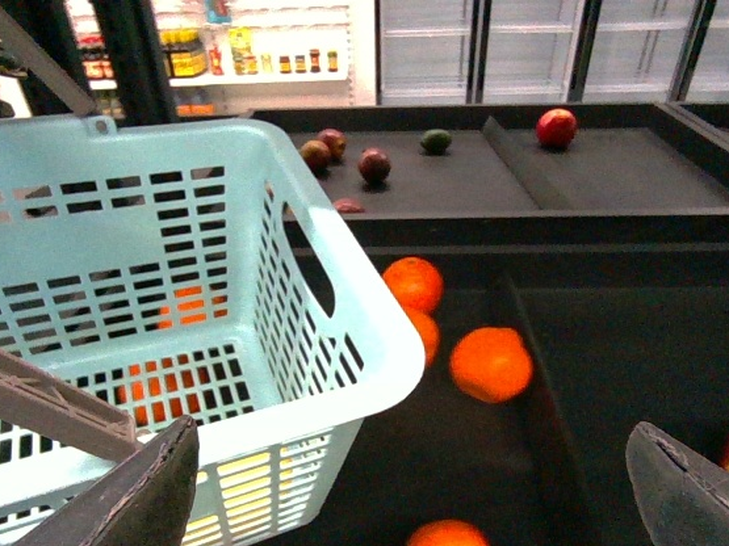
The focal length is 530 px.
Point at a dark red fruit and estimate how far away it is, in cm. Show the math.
Location: (373, 164)
Edges: (366, 150), (382, 182)
Size in the image = √((382 − 366)² + (182 − 150)²) = 36 px
Real size ≈ 6.5 cm
Distance from the camera = focal length × real size / size in the image = 530 × 6.5 / 36 = 95.7 cm
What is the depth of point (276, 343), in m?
0.422
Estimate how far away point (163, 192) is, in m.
0.403
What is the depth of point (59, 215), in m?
0.375
